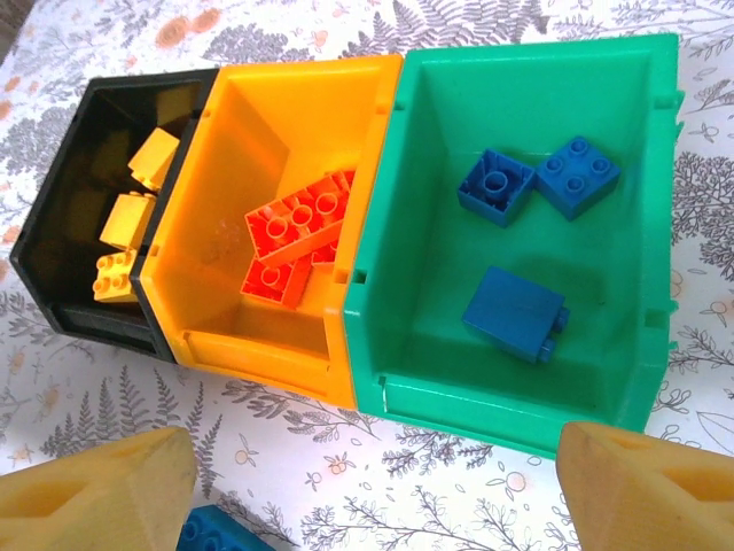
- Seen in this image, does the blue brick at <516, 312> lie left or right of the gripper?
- Right
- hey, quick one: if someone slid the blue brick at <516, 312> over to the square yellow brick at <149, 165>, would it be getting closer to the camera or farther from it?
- Farther
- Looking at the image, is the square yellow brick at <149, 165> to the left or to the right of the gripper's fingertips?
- Left
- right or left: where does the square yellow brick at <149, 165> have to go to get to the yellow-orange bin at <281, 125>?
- Right
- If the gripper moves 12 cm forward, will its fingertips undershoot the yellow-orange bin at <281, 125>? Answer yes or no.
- Yes
